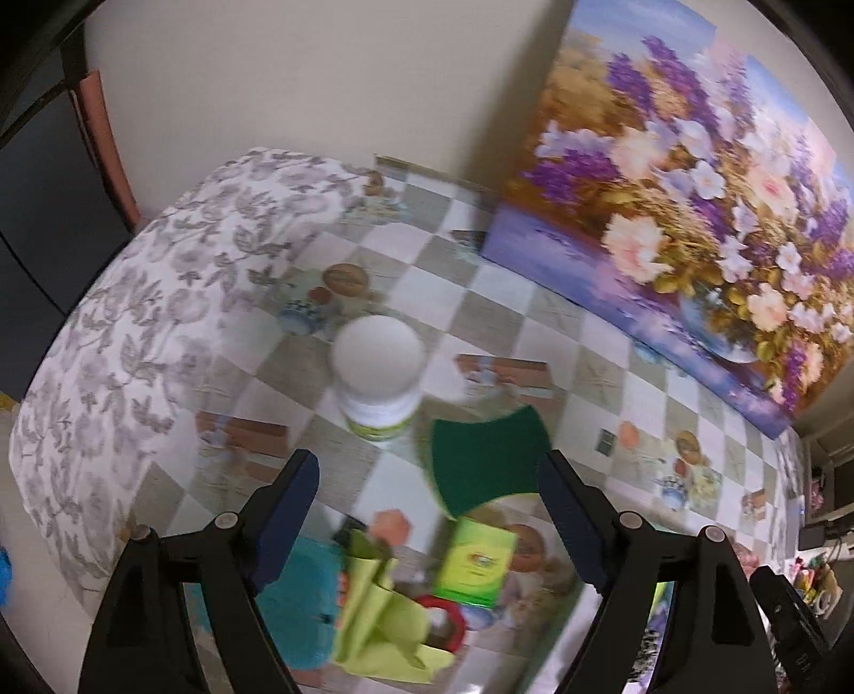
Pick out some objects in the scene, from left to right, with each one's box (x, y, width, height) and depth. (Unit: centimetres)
1. teal plastic object: [191, 537, 152, 133]; 12.4 cm
2. white plastic bottle: [331, 316, 95, 125]; 17.5 cm
3. red tape roll: [415, 595, 51, 58]; 19.4 cm
4. dark green sponge: [431, 406, 120, 112]; 23.0 cm
5. yellow green small box: [433, 518, 84, 91]; 19.8 cm

